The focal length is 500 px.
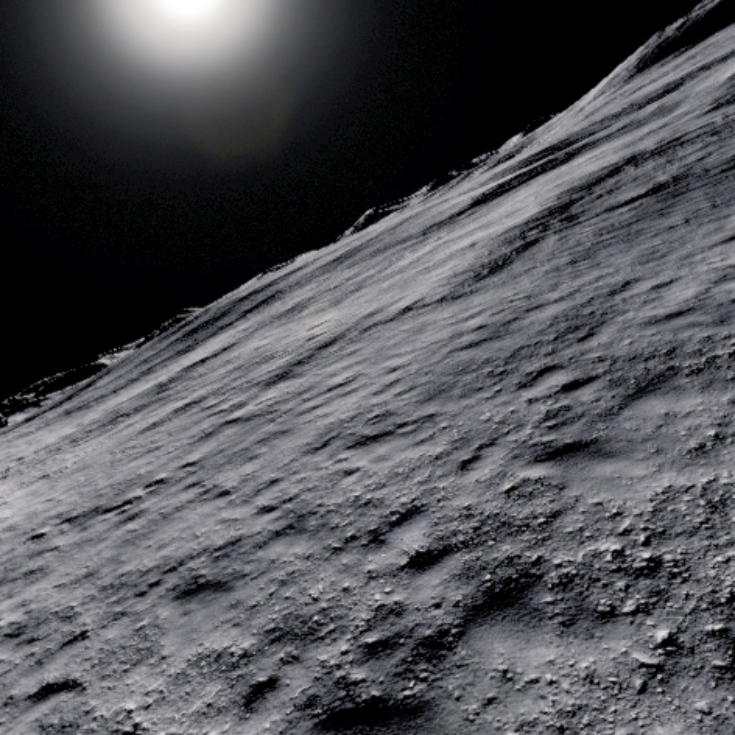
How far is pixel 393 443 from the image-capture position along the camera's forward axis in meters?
9.25

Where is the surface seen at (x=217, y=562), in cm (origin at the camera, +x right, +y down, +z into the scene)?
(-250, 327, 798)

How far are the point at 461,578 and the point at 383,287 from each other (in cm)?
2340

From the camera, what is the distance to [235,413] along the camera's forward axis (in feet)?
56.9

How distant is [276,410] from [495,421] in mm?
8523

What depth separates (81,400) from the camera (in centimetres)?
6106

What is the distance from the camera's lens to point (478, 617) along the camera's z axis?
476 centimetres

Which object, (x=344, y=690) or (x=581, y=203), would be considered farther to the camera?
(x=581, y=203)

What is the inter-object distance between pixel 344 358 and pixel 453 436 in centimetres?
922

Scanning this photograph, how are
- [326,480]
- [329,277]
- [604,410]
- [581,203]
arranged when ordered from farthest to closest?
[329,277] → [581,203] → [326,480] → [604,410]

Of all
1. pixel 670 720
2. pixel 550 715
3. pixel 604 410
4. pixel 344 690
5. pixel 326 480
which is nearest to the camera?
pixel 670 720

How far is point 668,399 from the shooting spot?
6775 mm

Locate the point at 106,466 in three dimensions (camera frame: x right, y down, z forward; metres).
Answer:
(-10.29, 3.95, 19.16)

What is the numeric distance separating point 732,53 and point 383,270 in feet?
239

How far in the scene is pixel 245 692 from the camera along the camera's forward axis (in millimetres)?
5133

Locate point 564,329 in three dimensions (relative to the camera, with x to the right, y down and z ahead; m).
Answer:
(4.13, -0.76, 10.67)

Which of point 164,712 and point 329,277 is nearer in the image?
point 164,712

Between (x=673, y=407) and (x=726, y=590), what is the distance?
3080 mm

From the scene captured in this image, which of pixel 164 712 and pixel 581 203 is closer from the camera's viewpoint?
pixel 164 712

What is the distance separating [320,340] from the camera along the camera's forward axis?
22.9 meters

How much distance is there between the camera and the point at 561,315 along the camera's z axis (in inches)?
452

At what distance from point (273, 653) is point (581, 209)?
812 inches

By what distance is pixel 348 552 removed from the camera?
6.67m
